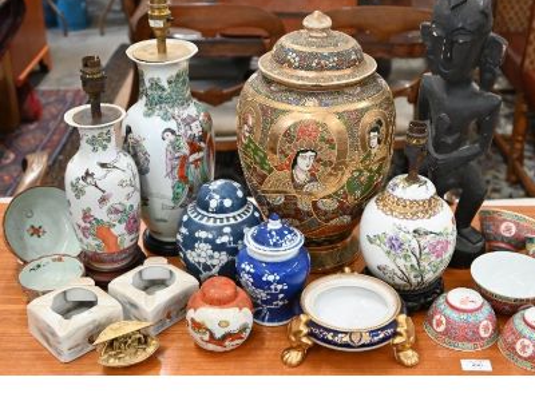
### What's the camera's distance to the small blue and white ginger jar seen at (273, 270)?
Its depth is about 186 cm.

### Give me the range from the camera to the ginger jar lid seen at (317, 56).
190 cm or so.

### Report the point-to-point distance between the small blue and white ginger jar seen at (273, 270) and the ginger jar lid seen at (317, 56).
About 36 cm, straight-line.

### i need the depth for the large satsuma style ginger jar seen at (317, 135)
The camera is 188 cm from the large satsuma style ginger jar seen at (317, 135).

### Please report the distance between the lens and the carved dark wood figure.
195 cm, roughly.

### Distance from the famille rose vase lamp seen at (167, 131) to the large satsuma style ginger jar seen at (317, 135)?
~28 cm

